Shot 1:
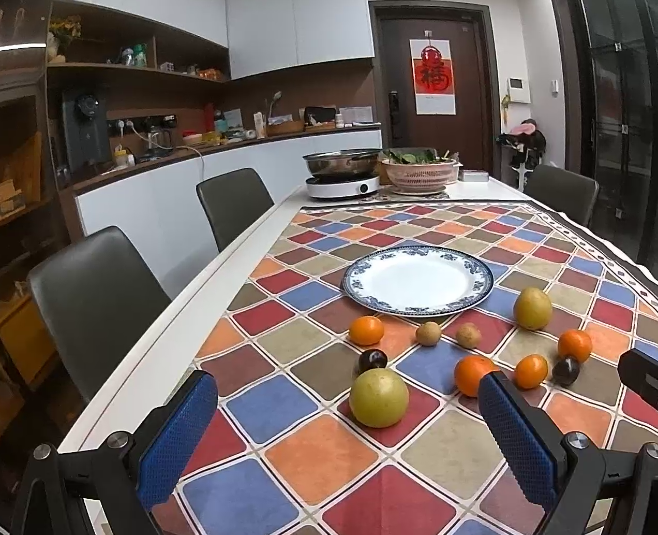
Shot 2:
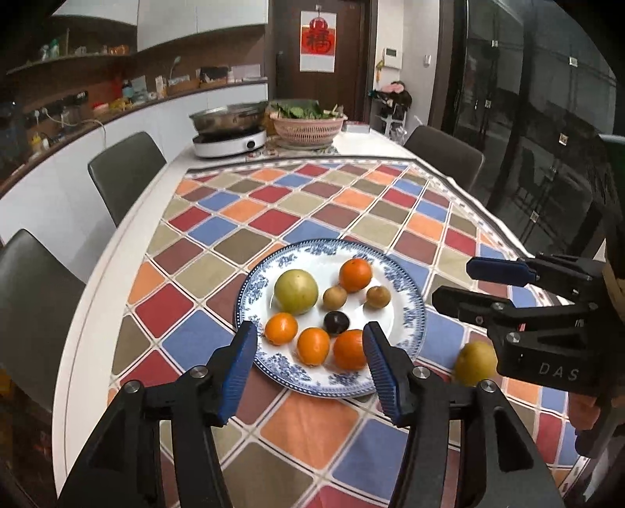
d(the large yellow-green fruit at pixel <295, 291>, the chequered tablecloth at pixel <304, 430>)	0.14 m
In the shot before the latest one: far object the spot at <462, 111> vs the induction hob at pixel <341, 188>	the spot at <462, 111>
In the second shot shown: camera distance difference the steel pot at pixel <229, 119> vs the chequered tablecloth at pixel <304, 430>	0.39 m
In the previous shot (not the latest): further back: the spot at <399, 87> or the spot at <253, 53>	the spot at <399, 87>
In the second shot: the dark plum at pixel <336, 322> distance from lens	0.24 m
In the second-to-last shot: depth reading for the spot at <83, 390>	0.54 m
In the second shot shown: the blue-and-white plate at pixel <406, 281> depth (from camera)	0.29 m
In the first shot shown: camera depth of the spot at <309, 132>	2.08 m
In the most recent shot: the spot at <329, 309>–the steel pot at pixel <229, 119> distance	0.61 m
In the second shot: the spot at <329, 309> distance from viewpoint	0.27 m
